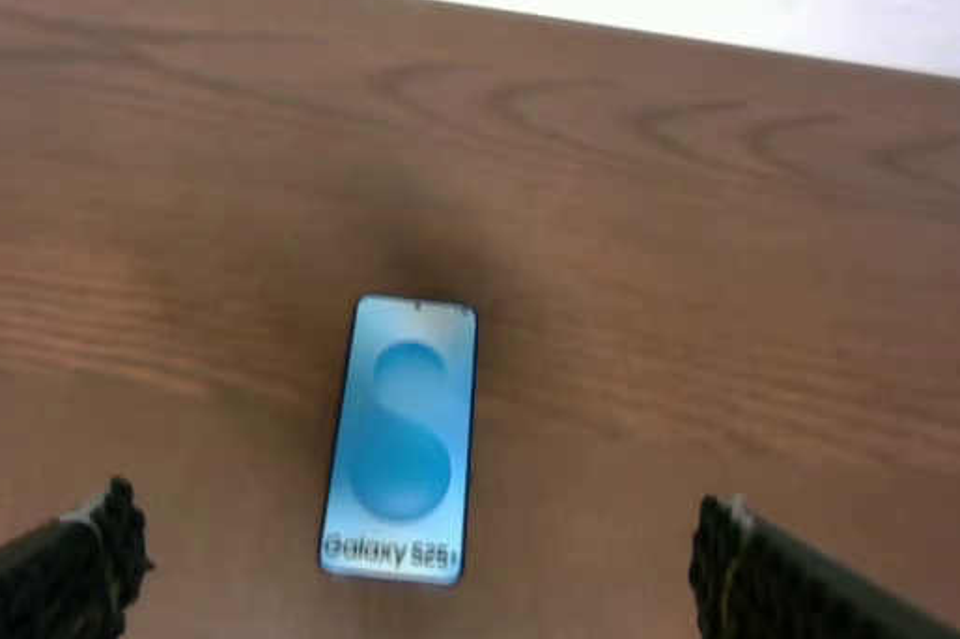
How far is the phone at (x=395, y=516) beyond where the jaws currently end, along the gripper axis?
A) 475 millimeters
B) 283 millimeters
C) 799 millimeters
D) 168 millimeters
D) 168 millimeters
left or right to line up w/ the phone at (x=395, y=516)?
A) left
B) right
A) left
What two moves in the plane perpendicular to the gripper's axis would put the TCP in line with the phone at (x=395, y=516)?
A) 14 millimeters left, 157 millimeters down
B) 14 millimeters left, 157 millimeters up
A) 14 millimeters left, 157 millimeters down
